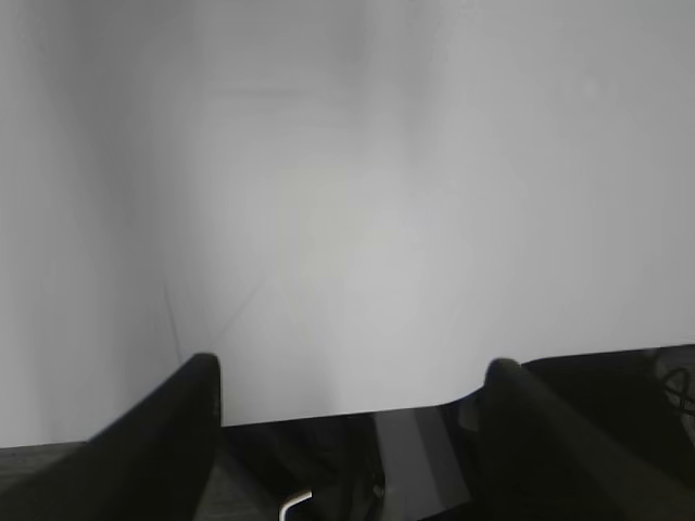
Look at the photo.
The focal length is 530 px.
**Question:** please estimate depth for point 301,243
**Answer:** Approximately 25.8 centimeters.

**Question:** distance camera point 104,59
**Answer:** Approximately 23.1 centimeters.

**Question:** Please report the distance between the lens and point 152,230.
**Answer:** Approximately 25.5 centimeters.

**Question:** Tell me if point 177,245 is beyond 50 centimeters from the camera.
**Answer:** No.

**Question:** Looking at this photo, what's the depth of point 54,144?
**Answer:** Approximately 24.1 centimeters.

**Question:** Point 62,47 — depth?
**Answer:** Approximately 22.9 centimeters.

**Question:** Depth estimate for point 253,259, please.
**Answer:** Approximately 26.0 centimeters.

